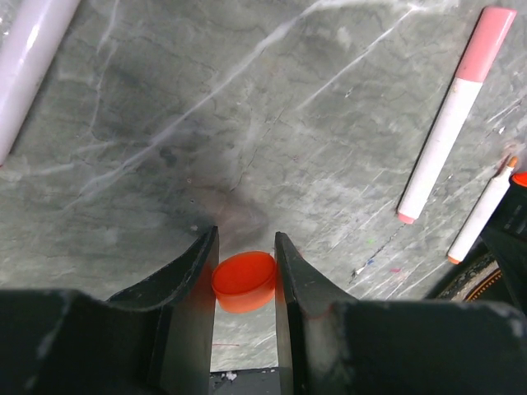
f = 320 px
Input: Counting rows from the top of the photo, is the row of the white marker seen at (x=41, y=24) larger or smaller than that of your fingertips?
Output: smaller
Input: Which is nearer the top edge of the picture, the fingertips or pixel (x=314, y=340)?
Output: the fingertips
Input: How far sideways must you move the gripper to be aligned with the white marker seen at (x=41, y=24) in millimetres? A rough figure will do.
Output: left 49 mm
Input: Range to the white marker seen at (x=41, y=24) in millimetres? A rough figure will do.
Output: about 79 mm
